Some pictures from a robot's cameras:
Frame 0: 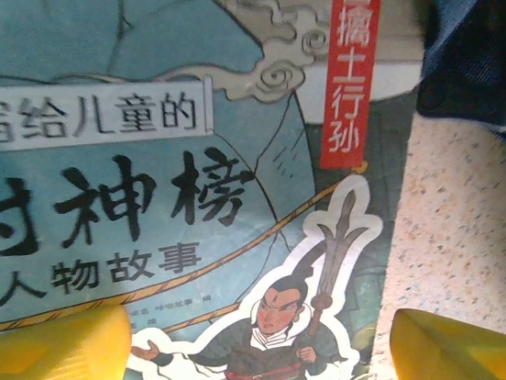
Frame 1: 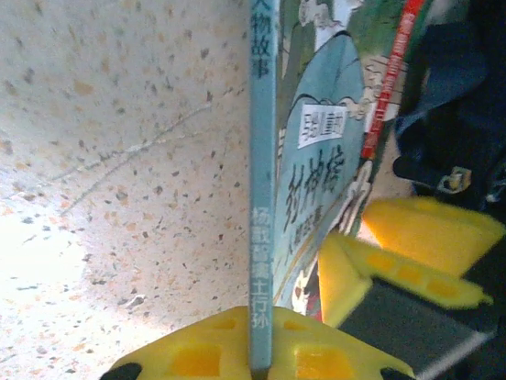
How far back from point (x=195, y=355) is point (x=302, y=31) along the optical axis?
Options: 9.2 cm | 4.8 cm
4.8 cm
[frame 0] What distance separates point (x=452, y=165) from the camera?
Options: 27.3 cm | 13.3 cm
13.3 cm
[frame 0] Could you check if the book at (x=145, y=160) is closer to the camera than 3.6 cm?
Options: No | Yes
No
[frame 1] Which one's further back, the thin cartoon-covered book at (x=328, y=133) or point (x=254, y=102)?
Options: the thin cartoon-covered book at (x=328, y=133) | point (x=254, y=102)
the thin cartoon-covered book at (x=328, y=133)
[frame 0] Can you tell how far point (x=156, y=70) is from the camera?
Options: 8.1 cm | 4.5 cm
8.1 cm
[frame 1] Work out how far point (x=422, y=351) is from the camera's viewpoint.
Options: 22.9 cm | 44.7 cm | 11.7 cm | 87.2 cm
11.7 cm
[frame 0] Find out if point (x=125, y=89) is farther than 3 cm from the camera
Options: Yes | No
Yes
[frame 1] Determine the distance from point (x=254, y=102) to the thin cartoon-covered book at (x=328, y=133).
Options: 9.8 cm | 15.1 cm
9.8 cm
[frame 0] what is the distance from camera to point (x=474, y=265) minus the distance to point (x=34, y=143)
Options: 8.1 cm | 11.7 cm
8.1 cm
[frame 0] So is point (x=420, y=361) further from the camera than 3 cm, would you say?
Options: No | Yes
Yes
